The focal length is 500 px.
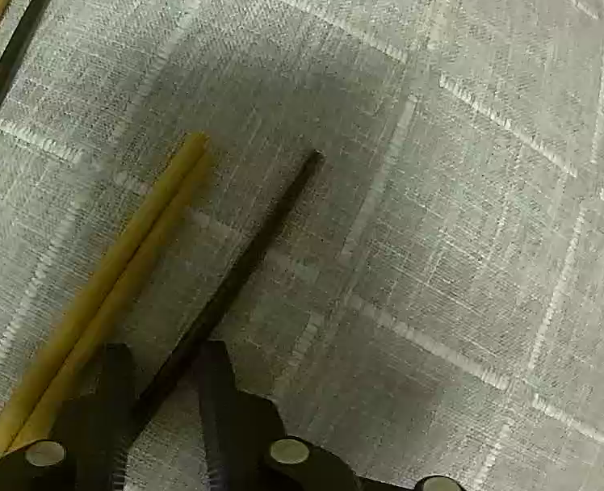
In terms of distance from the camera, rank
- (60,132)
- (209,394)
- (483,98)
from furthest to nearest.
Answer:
(483,98) → (60,132) → (209,394)

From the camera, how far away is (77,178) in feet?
0.393

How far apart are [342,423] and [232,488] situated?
0.058 metres

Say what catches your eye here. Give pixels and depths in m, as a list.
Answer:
- black chopstick (247, 262): 0.126 m

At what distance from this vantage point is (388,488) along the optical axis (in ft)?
0.261

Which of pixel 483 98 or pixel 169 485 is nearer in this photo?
pixel 169 485

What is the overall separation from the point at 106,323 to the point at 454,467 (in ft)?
0.348

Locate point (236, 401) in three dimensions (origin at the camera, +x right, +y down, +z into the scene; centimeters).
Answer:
(-1.2, 3.1, 9.5)

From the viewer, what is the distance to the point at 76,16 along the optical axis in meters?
0.124

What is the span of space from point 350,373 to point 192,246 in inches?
2.09

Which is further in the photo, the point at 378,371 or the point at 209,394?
the point at 378,371

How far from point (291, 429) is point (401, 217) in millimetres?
63

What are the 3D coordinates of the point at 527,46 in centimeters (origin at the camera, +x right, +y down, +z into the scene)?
(8.3, -6.6, 15.1)

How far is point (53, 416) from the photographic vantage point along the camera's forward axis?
109 millimetres

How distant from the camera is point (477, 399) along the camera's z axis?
0.134 m

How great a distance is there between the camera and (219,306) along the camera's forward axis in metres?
0.123

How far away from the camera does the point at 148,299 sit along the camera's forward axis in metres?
0.120

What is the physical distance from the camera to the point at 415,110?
14.0cm
